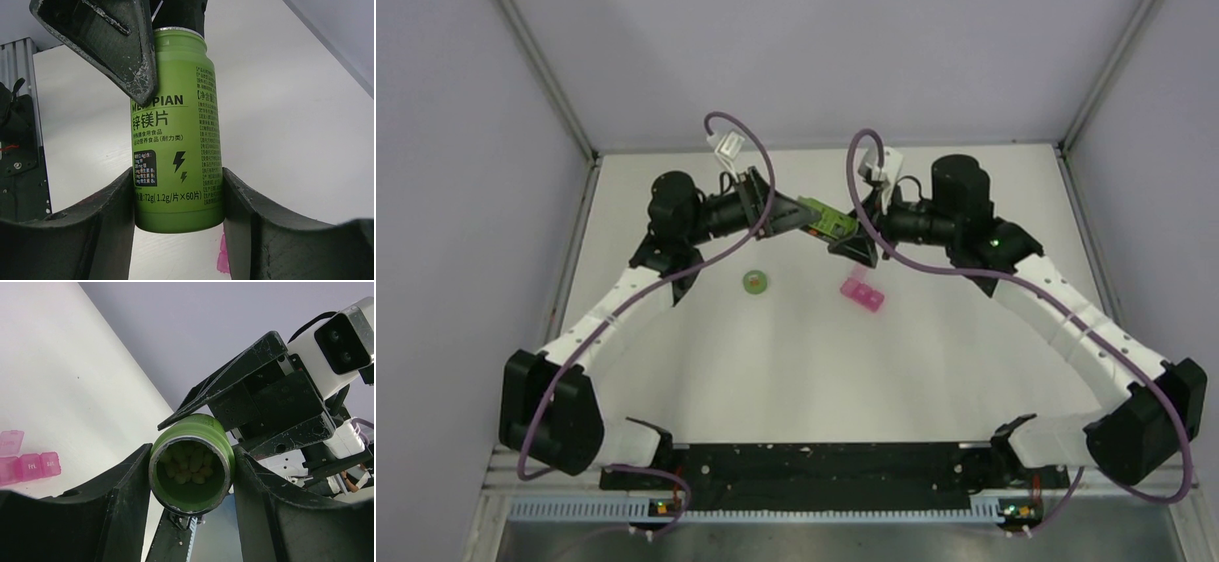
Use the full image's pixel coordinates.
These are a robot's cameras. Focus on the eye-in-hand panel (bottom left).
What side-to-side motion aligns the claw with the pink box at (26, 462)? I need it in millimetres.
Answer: 246 mm to the left
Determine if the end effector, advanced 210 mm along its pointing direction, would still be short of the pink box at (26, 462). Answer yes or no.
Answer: No
